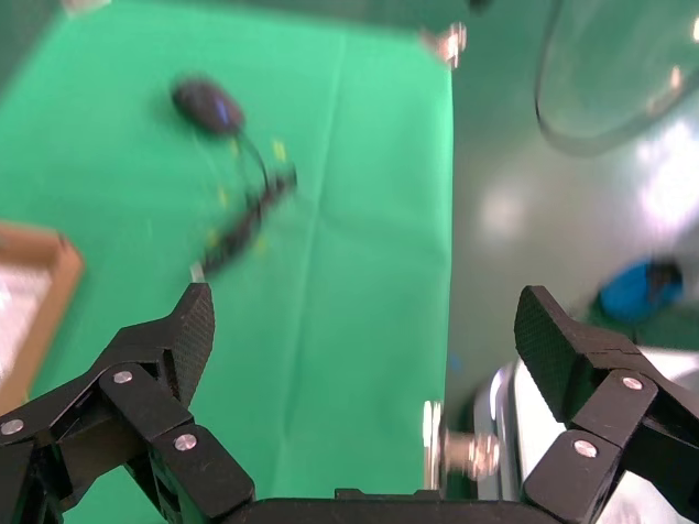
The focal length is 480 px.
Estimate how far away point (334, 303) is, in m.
0.51
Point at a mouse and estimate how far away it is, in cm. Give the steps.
Location: (203, 101)
Edges: (177, 84), (241, 129)
Size in pixels = √((241 - 177)² + (129 - 84)²) = 78 px
Real size ≈ 10.2 cm
Depth = focal length · real size / size in pixels = 480 · 10.2 / 78 = 62.8 cm
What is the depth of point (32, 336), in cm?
44.5
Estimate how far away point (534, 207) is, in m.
0.71
